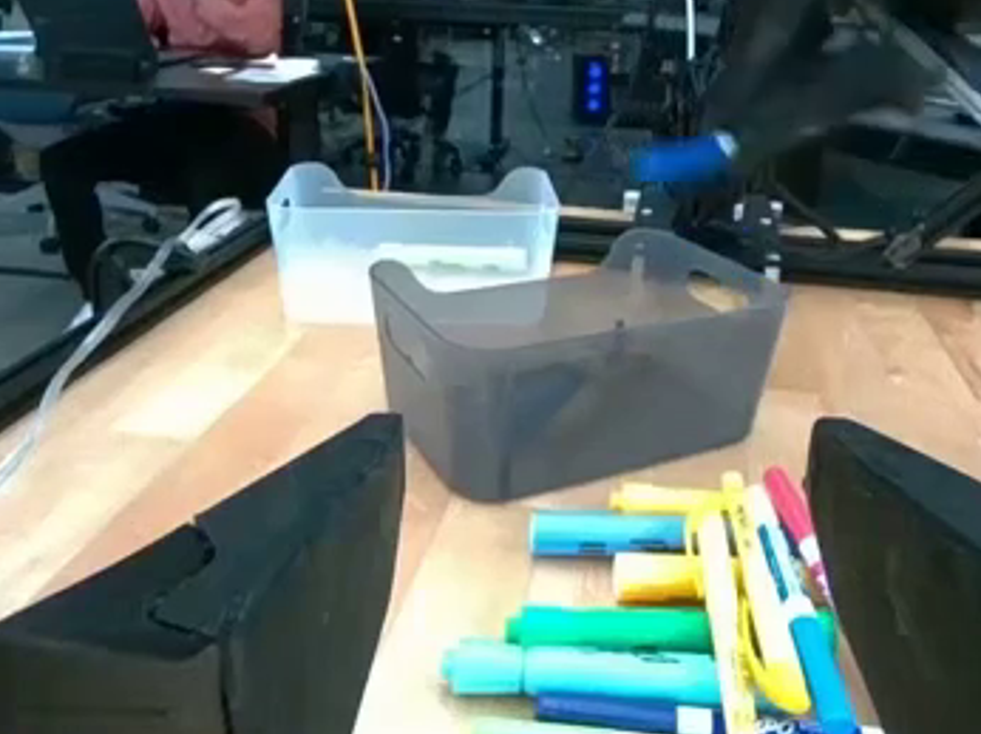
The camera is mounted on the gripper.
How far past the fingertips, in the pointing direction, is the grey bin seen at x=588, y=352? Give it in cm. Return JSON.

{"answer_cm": 28.4}

